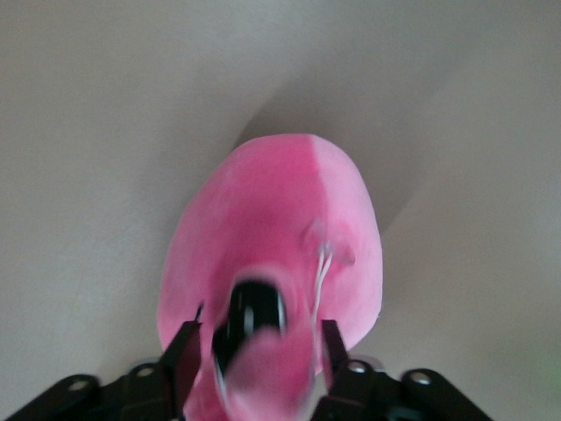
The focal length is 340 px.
Is the separation between the pink toy at [275, 246] and the tool tip below 20 mm?
no

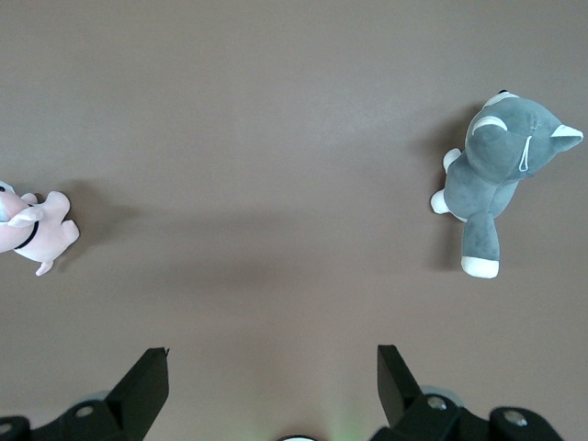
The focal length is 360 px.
Is the separation between the husky plush at [515, 135] and the tool tip below 1000 mm?
yes

